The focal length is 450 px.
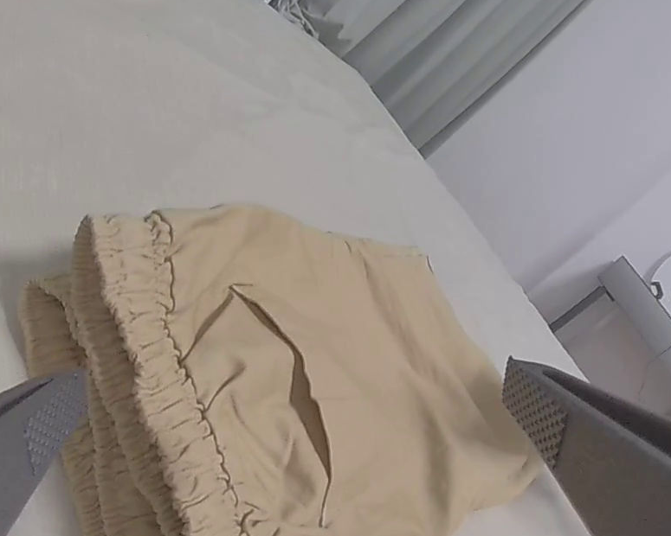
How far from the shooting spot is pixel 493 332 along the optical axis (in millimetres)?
663

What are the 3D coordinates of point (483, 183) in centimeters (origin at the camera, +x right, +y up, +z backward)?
(75.8, 40.5, -222.6)

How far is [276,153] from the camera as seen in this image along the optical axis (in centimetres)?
45.4

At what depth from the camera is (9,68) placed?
206 millimetres

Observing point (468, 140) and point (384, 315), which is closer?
point (384, 315)

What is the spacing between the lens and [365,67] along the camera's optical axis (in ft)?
5.444

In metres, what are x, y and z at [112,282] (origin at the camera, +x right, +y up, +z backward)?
(-0.073, -0.007, -0.141)

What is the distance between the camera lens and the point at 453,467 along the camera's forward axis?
29.0 centimetres

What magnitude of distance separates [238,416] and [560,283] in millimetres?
2498

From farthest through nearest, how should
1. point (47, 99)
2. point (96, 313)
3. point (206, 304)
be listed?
point (47, 99)
point (206, 304)
point (96, 313)

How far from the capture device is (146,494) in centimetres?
13.1

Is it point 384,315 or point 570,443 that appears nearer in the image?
point 570,443

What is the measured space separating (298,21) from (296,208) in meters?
1.129

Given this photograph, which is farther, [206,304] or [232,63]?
[232,63]

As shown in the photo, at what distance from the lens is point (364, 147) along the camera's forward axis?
0.797 m

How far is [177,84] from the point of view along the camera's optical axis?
36.9 cm

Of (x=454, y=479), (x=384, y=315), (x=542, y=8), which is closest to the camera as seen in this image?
(x=454, y=479)

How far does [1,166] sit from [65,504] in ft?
0.496

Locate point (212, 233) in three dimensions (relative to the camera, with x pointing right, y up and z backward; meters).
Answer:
(-0.053, 0.014, -0.192)

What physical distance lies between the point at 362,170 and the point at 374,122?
18.07 inches

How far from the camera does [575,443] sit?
0.260 ft

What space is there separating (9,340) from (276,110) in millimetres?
465

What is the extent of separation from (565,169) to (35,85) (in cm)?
234.1
